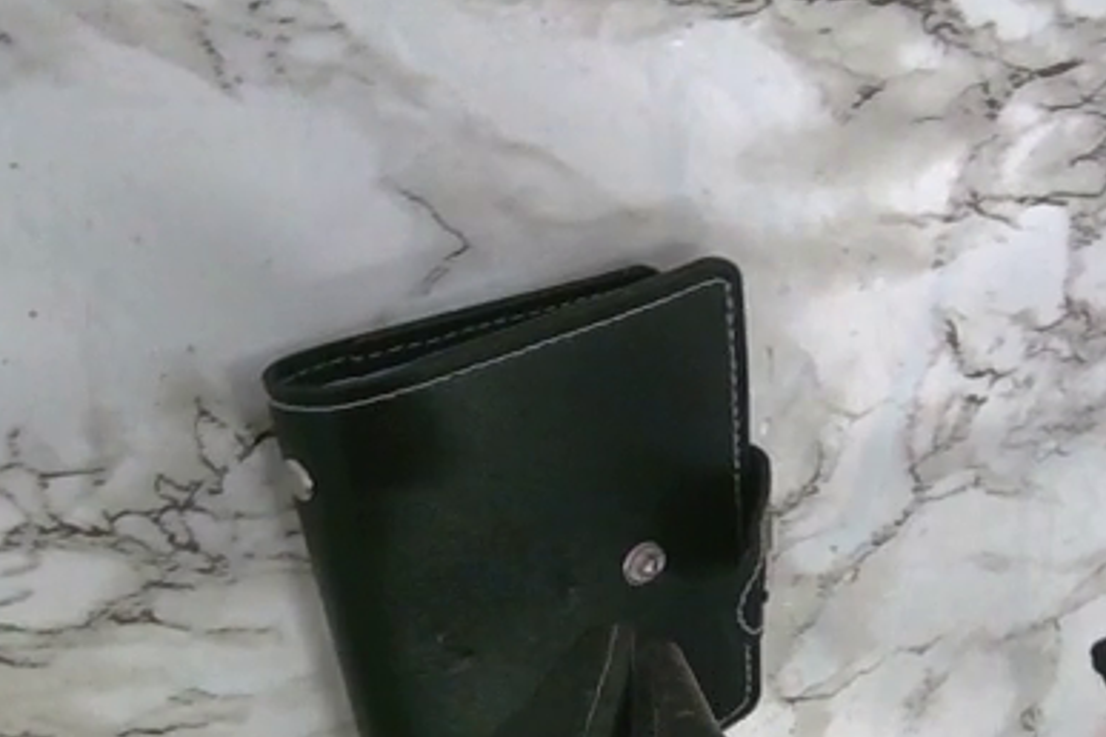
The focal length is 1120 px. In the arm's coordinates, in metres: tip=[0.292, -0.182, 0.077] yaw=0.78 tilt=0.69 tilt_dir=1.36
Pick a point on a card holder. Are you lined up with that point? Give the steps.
Card holder: at (530, 472)
Spot straight below the gripper: (479, 532)
Offset right in the image ≈ 0.010 m
Offset up in the image ≈ 0.009 m
Image right, in the arm's axes = (cos(yaw), sin(yaw)) = (cos(0.78), sin(0.78)) = (0.711, 0.703)
Image up, in the arm's axes = (-sin(yaw), cos(yaw)) = (-0.703, 0.711)
Move = offset right × image right + offset up × image up = 0.010 × (0.711, 0.703) + 0.009 × (-0.703, 0.711) = (0.001, 0.013) m
Goal = tip + move = (0.292, -0.182) + (0.001, 0.013) = (0.293, -0.169) m
Distance to move = √(0.001² + 0.013²) = 0.013 m
Lined up (within 0.02 m)? 0.013 < 0.02, so yes
